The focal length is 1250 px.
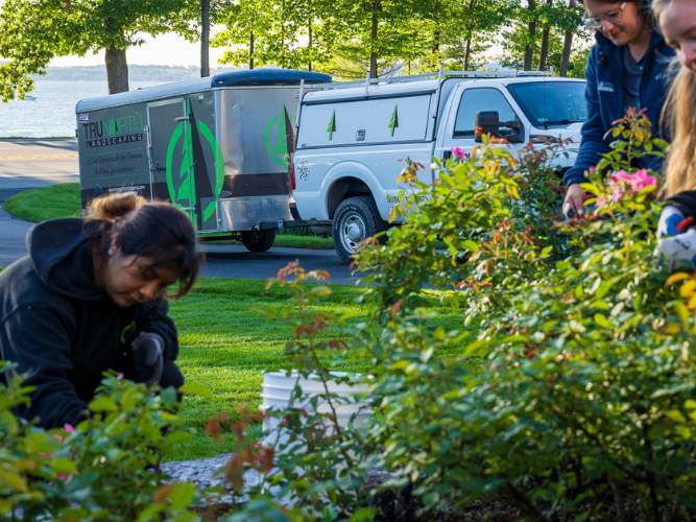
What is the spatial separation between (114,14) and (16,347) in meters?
31.0

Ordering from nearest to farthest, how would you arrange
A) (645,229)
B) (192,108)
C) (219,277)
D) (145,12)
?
(645,229), (219,277), (192,108), (145,12)

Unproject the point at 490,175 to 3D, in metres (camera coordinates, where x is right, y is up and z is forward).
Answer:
(0.49, 0.29, 4.30)

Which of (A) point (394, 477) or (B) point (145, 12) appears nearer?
(A) point (394, 477)

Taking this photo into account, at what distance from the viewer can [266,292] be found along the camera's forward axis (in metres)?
11.1

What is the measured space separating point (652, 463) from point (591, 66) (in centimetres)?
221

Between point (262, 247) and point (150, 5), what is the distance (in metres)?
17.8

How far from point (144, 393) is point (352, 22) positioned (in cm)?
3014

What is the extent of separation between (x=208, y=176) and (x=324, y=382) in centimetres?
1358

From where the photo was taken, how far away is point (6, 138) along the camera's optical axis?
48.3 m

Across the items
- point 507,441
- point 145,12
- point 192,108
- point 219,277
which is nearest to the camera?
point 507,441

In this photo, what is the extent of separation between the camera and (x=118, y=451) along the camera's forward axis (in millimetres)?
2250

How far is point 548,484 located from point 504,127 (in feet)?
33.0

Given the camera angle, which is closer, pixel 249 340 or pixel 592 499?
pixel 592 499

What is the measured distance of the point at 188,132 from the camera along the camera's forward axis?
17048mm

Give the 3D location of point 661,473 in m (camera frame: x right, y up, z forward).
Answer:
(0.68, -0.46, 2.70)

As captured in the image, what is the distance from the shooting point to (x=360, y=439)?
10.3ft

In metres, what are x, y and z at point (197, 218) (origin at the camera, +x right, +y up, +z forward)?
(-2.06, 0.58, 17.02)

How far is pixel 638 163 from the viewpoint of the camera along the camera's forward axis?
4140mm

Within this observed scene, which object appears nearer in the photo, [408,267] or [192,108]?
[408,267]

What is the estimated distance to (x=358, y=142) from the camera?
15.1 meters

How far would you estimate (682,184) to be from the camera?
339 centimetres

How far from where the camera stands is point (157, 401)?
7.95 feet
